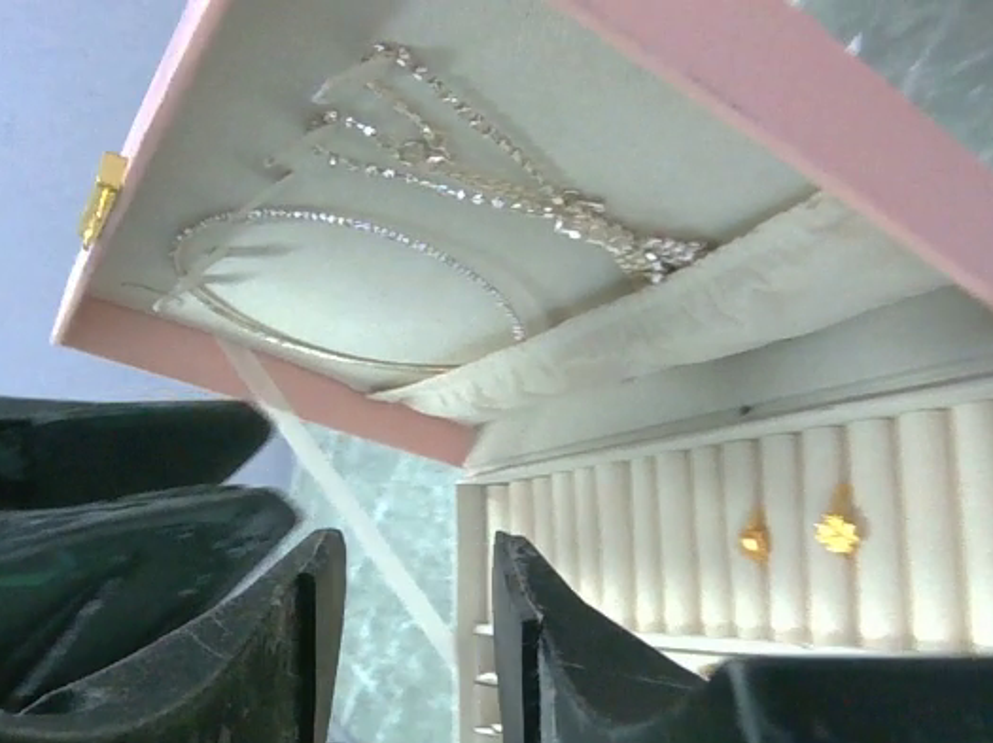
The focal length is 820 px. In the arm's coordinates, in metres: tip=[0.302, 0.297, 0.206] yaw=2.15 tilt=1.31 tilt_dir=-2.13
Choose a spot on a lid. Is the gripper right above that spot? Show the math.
Lid: at (498, 207)
Going straight down, the gripper lands at: (836, 572)
Gap right in the image: about -0.014 m
Gap up in the image: about 0.082 m
Image right, in the arm's axes = (cos(yaw), sin(yaw)) = (cos(2.15), sin(2.15)) = (-0.547, 0.837)
Image up, in the arm's axes = (-sin(yaw), cos(yaw)) = (-0.837, -0.547)
Move = gap right * image right + gap up * image up = -0.014 * (-0.547, 0.837) + 0.082 * (-0.837, -0.547) = (-0.061, -0.057) m
Goal = tip + move = (0.302, 0.297) + (-0.061, -0.057) = (0.241, 0.240) m
Distance to move = sqrt((-0.061)^2 + (-0.057)^2) = 0.083 m
Lined up (within 0.02 m)? 0.083 >= 0.02, so no
